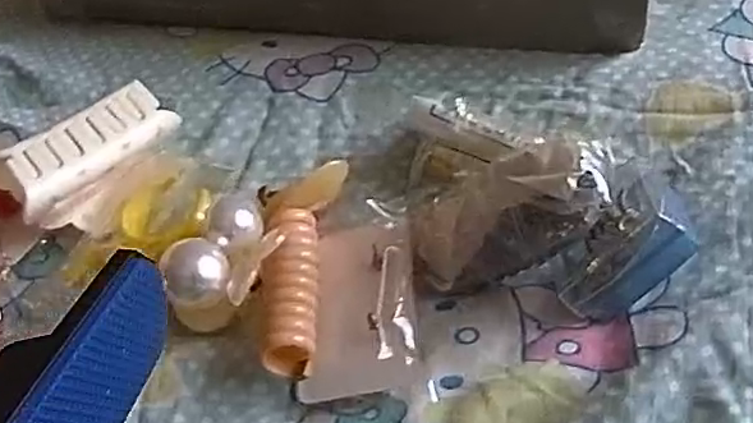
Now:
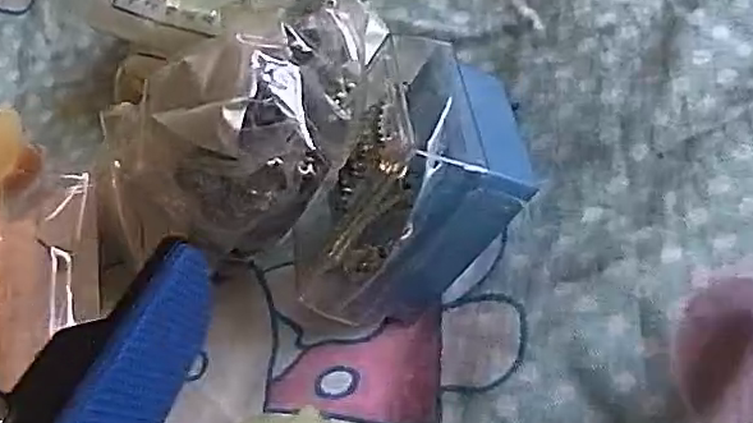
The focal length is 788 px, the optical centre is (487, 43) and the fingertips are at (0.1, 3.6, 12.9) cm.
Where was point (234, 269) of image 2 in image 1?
[500, 282]
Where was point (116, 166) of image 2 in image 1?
[428, 210]
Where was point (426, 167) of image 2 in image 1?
[655, 224]
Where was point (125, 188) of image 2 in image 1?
[453, 220]
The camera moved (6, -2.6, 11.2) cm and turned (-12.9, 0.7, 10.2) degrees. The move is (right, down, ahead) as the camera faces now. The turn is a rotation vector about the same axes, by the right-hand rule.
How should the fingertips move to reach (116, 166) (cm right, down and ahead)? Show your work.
Same point in image 1: (428, 210)
Lens distortion: too large to triangulate
Estimated depth: about 13.7 cm
Right of the camera: about -7.1 cm
Down from the camera: about 2.4 cm
From the fingertips = (right, down, depth) - fingertips = (-7.1, 2.4, 13.7) - (0.1, 3.6, 12.9) = (-7.2, -1.2, 0.8) cm
Between the fingers? no
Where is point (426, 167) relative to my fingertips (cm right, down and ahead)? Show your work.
Same point in image 1: (655, 224)
Lens distortion: small
Corrected for the turn = (655, 224) rotated by (12.9, -0.7, -10.2) degrees = (655, 13)
Disparity in x = 655 - 426 = 229 px
Pixels from centre = 655 - 487 = 168 px
Depth = (focal length * move right - pixels from centre * move ahead) / disparity = (788 * 6 - 168 * 11.2) / 229 = (4728 - 1881.6) / 229 = 2846.4 / 229 = 12.4 cm
Right of the camera = (x - centre x) * depth / focal length = (426 - 487) * 12.4 / 788 = -1.0 cm
Down from the camera = (y - centre y) * depth / focal length = (167 - 43) * 12.4 / 788 = 2.0 cm
From the fingertips = (right, down, depth) - fingertips = (-1.0, 2.0, 12.4) - (0.1, 3.6, 12.9) = (-1.1, -1.6, -0.5) cm
Between the fingers? maybe
